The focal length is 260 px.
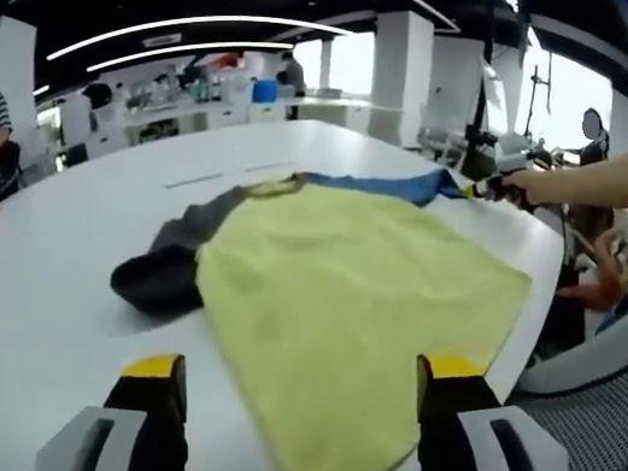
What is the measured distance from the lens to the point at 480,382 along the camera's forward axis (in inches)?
2.85

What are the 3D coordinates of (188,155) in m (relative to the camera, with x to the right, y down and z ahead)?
(-0.350, -0.230, 0.637)

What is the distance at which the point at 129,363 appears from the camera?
5.86 inches

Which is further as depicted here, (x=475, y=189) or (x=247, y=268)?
(x=475, y=189)

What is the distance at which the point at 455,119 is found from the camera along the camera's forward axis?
356.8 centimetres

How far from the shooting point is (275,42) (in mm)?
4990

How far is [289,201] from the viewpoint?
1.288ft

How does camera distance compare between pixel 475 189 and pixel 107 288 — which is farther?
pixel 475 189

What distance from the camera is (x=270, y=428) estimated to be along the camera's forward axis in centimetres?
12.8

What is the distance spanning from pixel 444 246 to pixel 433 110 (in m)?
4.518

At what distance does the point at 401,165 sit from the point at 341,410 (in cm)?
61.9

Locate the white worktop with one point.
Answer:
(48, 292)

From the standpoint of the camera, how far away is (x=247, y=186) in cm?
45.2

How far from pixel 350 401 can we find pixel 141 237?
1.070ft

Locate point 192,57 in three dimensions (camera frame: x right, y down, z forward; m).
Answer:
(-2.666, -4.123, 4.276)

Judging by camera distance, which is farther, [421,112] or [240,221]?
[421,112]

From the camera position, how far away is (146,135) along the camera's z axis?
357.1 centimetres

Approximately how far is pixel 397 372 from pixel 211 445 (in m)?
0.143
